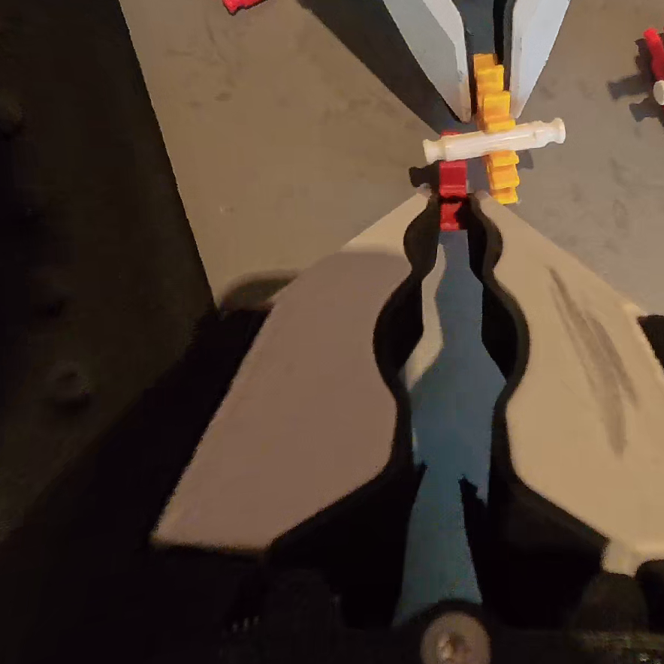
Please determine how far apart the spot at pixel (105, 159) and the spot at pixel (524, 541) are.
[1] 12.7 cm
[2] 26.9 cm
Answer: [1]
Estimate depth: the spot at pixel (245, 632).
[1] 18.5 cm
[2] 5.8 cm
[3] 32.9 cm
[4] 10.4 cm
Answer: [2]
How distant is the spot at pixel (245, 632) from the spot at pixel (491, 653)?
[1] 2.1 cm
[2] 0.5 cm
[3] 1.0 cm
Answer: [1]
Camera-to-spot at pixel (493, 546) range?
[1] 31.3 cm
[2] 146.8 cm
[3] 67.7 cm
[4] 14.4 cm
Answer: [4]
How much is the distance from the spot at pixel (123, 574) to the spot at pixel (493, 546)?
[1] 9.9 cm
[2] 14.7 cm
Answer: [1]
